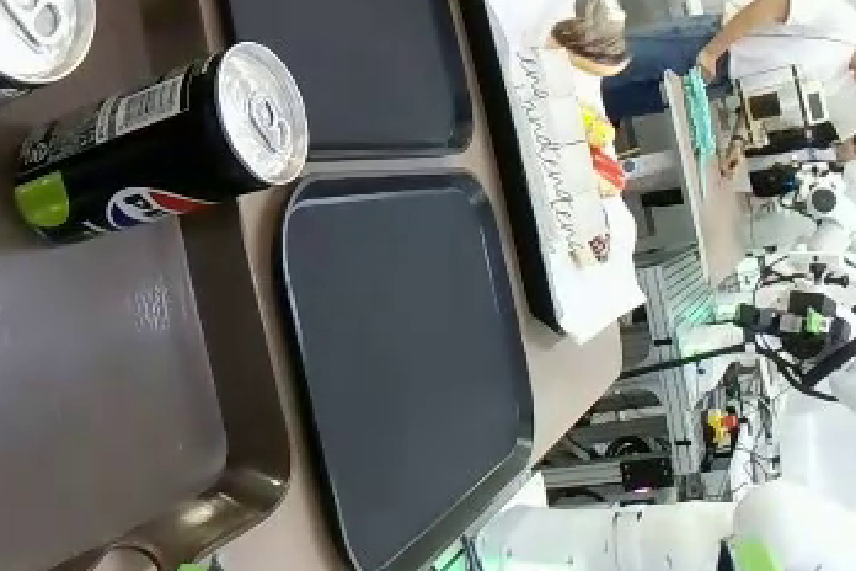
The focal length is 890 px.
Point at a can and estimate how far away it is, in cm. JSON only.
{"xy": [220, 131], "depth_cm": 28.2}
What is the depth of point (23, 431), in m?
0.33
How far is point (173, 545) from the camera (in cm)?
37.7
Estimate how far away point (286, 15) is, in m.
0.55
